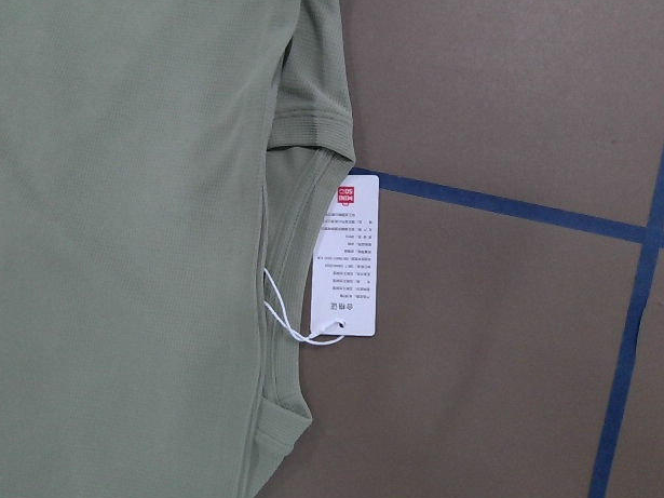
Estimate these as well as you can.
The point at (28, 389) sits 325 millimetres from the camera.
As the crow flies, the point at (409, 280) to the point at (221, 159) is 140 millimetres.
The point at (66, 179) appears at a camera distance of 327 millimetres.
